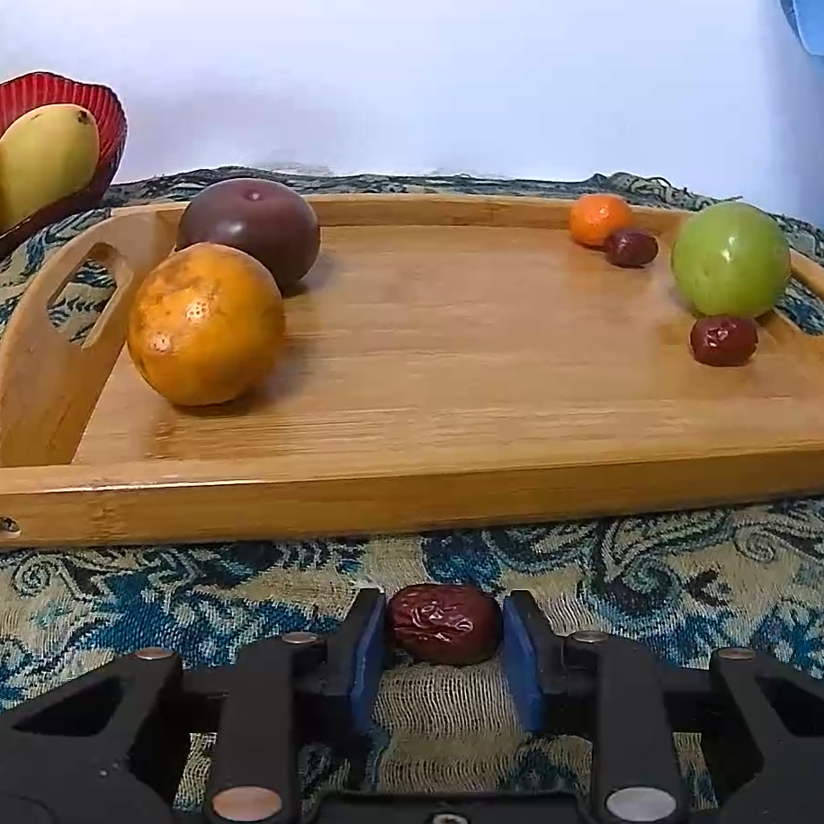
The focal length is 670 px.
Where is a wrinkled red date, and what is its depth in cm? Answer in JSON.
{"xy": [439, 621], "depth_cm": 14.6}
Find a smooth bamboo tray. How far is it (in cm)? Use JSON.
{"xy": [469, 369], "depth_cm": 24.9}
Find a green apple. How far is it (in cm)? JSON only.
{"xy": [729, 255], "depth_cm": 27.6}
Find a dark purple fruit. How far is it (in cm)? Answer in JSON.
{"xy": [723, 341], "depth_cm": 26.1}
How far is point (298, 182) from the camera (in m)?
0.53
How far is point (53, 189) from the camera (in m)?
0.36
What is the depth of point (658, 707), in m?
0.08
